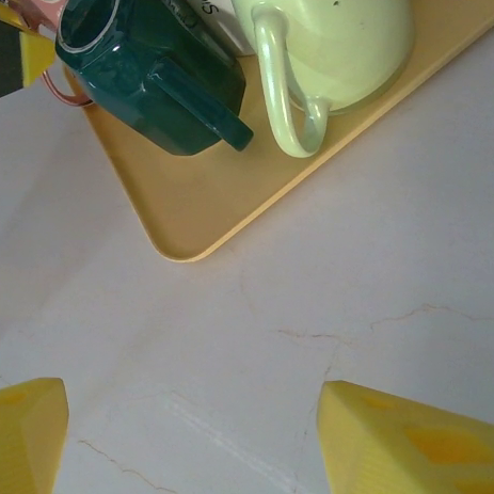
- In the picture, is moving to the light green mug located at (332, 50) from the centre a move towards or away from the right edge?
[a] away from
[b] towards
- b
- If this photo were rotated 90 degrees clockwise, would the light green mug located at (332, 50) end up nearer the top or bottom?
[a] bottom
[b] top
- a
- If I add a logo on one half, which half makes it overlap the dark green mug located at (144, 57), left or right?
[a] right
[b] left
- b
